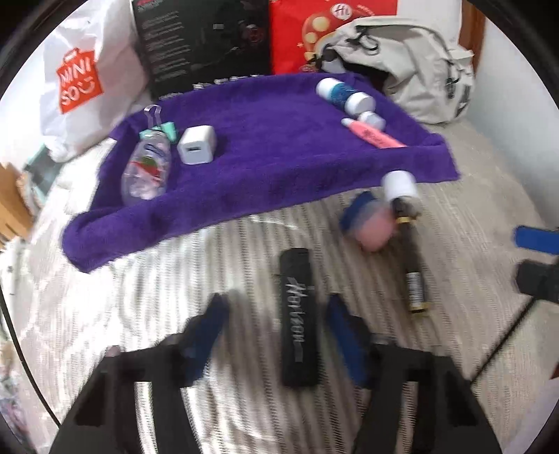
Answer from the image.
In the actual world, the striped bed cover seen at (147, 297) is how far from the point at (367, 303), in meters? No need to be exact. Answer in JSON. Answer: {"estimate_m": 0.14}
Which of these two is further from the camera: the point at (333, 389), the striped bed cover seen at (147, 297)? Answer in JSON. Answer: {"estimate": "striped bed cover seen at (147, 297)"}
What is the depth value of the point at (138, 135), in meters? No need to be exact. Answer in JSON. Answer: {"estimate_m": 0.21}
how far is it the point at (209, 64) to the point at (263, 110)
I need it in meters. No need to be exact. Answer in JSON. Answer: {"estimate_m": 0.16}
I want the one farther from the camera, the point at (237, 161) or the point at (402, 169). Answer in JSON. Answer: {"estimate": "point at (237, 161)"}
